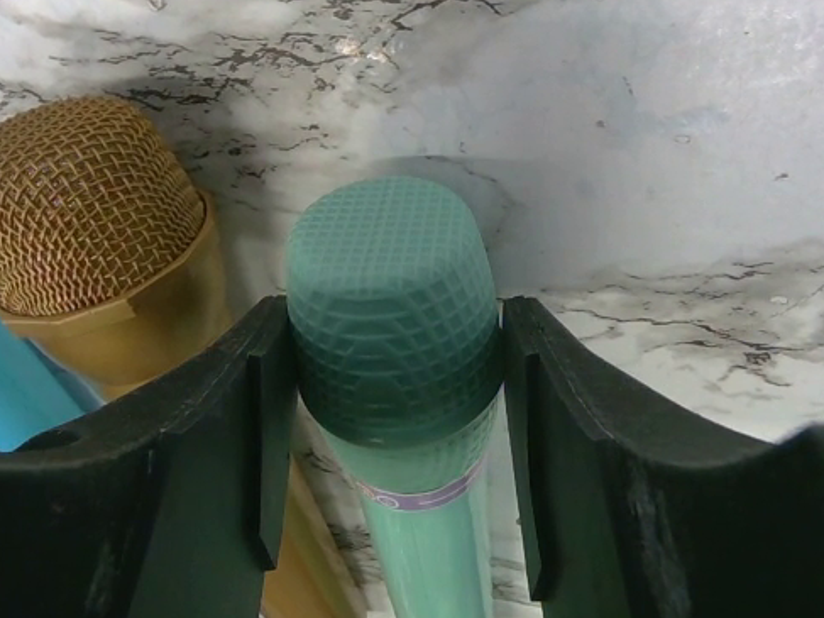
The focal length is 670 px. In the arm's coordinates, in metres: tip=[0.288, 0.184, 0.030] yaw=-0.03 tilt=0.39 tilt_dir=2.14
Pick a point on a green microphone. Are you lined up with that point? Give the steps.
Green microphone: pixel (388, 276)
Where the gripper would land: (405, 313)
Gap right in the picture ≈ 0.002 m
Gap up in the picture ≈ 0.023 m
Picture right, in the arm's axes = (cos(yaw), sin(yaw)) = (cos(-0.03), sin(-0.03)) = (1.000, -0.030)
Picture up, in the arm's axes = (-sin(yaw), cos(yaw)) = (0.030, 1.000)
Move = gap right * picture right + gap up * picture up = 0.002 * (1.000, -0.030) + 0.023 * (0.030, 1.000) = (0.003, 0.023) m
New position = tip + move = (0.288, 0.184) + (0.003, 0.023) = (0.291, 0.207) m
Length of the move = sqrt(0.003^2 + 0.023^2) = 0.023 m
Lined up (within 0.02 m)? 0.023 >= 0.02, so no
